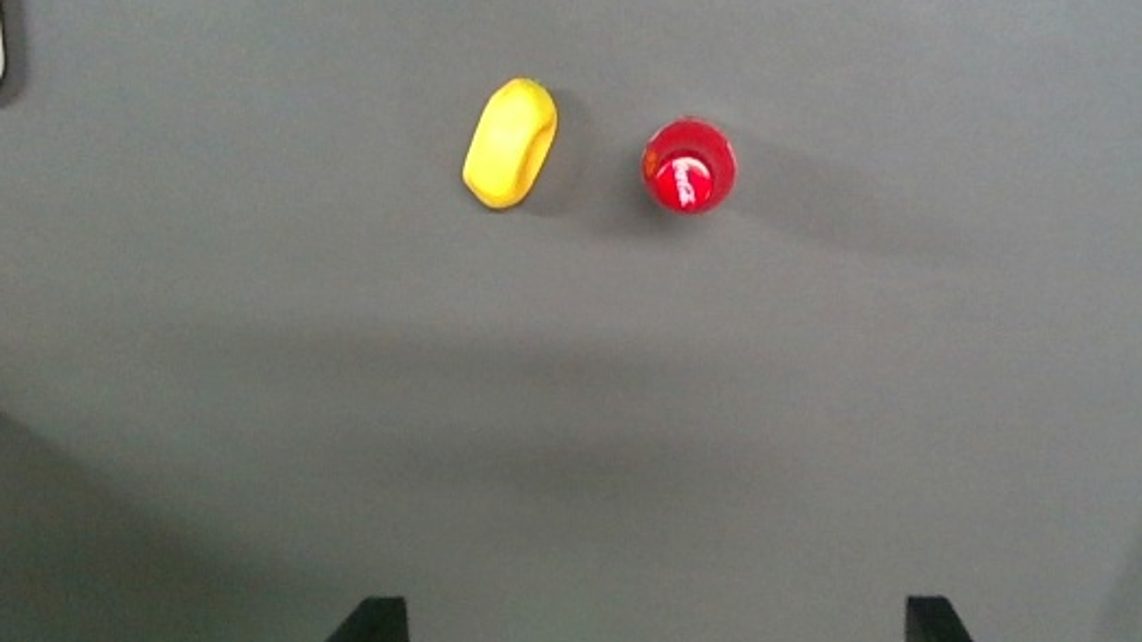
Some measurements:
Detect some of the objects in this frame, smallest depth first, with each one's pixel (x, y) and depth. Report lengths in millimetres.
1. red bottle: [688, 167], 381 mm
2. yellow plastic object: [516, 129], 512 mm

